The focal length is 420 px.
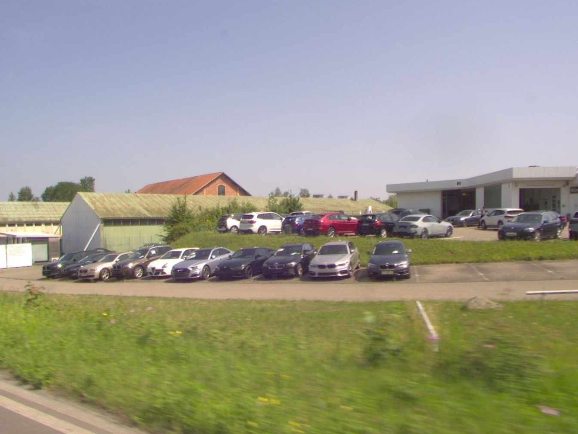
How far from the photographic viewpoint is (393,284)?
17.1 metres

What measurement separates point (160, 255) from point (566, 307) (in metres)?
21.3

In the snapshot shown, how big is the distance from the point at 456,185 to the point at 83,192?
48.0 m

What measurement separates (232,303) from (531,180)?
40.1 meters

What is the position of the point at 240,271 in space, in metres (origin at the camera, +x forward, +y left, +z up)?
(20.67, 2.39, -2.58)

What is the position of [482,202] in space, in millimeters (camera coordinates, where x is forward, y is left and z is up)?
(53018, -23347, 1694)

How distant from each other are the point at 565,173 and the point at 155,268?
40.5 metres

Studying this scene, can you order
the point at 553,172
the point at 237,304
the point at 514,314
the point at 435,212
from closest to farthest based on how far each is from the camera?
the point at 514,314
the point at 237,304
the point at 553,172
the point at 435,212

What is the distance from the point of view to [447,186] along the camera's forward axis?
193 feet

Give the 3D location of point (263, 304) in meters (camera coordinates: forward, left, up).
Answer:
(13.24, 0.81, -2.63)

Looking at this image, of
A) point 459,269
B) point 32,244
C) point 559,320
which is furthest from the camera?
point 32,244

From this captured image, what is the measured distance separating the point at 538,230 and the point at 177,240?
23784 mm

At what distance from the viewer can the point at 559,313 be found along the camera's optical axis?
10225 millimetres

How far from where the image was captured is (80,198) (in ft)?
164

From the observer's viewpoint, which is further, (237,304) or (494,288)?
(494,288)

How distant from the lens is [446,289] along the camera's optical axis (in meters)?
15.0

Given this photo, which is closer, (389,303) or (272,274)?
(389,303)

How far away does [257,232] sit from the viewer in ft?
96.9

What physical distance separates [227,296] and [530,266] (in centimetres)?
1322

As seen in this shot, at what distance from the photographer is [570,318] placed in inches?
376

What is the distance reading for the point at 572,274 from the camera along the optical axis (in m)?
16.6

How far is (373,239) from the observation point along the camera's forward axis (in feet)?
83.3

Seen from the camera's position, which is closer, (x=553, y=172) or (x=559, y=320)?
(x=559, y=320)
